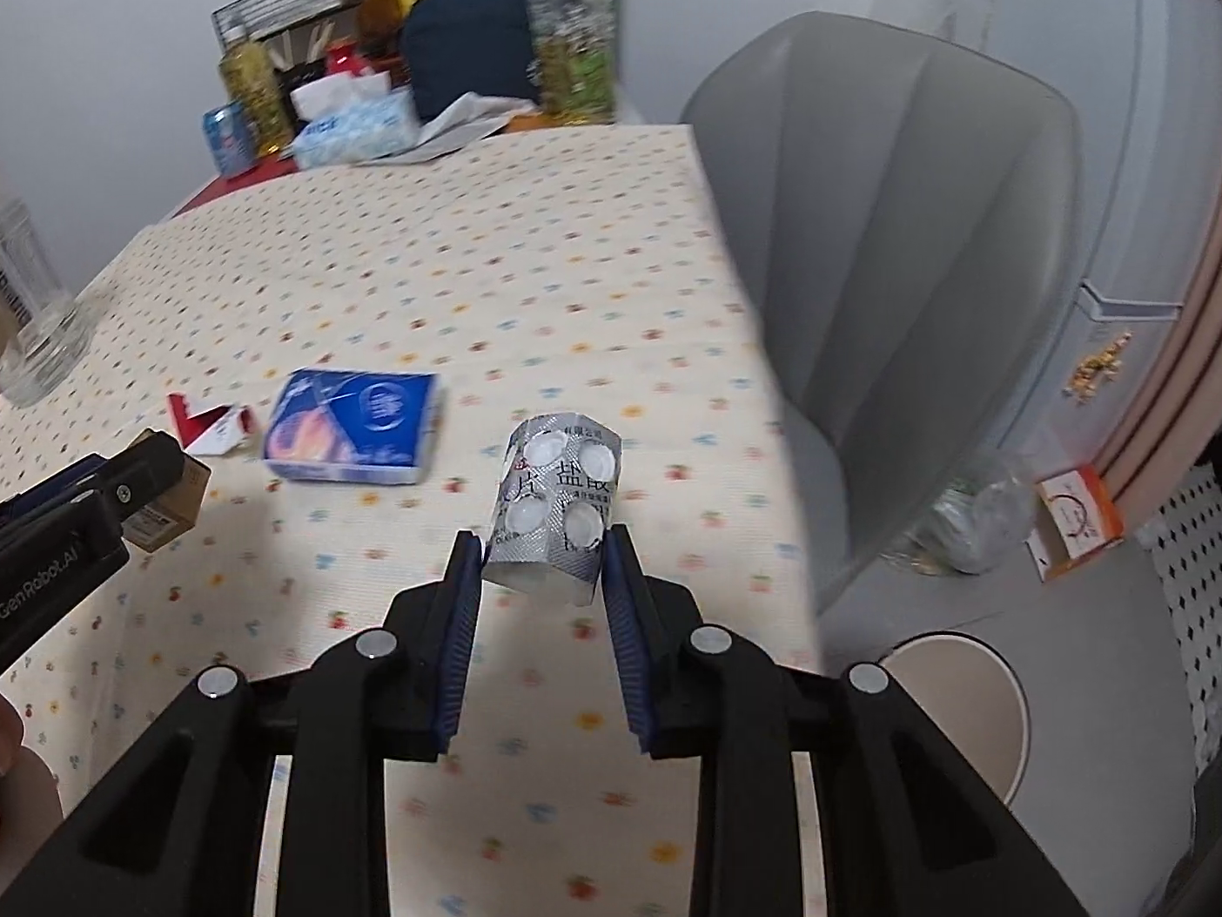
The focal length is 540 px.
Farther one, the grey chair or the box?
The grey chair.

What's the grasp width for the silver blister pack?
0.03 metres.

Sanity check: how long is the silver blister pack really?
0.04 metres.

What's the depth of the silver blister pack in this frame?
0.12 metres.

